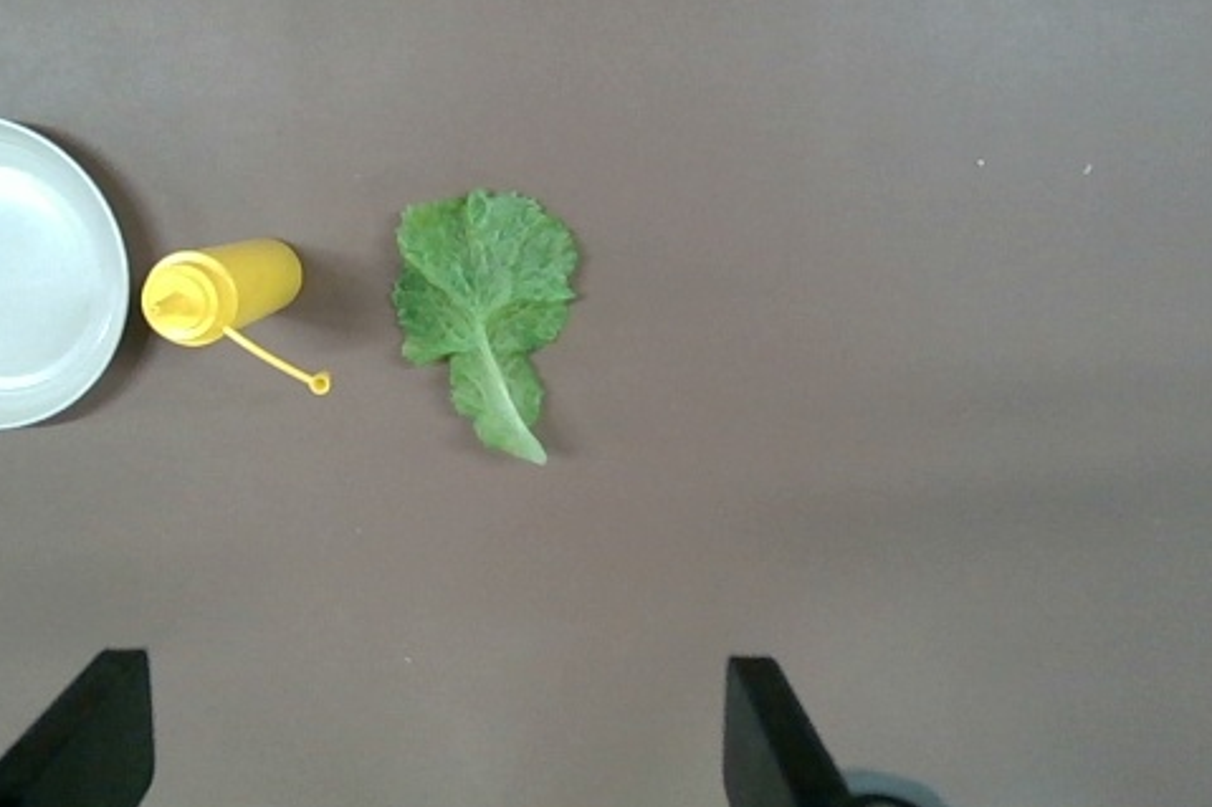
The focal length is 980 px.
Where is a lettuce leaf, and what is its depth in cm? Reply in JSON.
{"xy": [487, 304], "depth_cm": 59.8}
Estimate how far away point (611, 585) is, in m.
0.650
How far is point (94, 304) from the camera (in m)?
0.624
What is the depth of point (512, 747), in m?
0.673
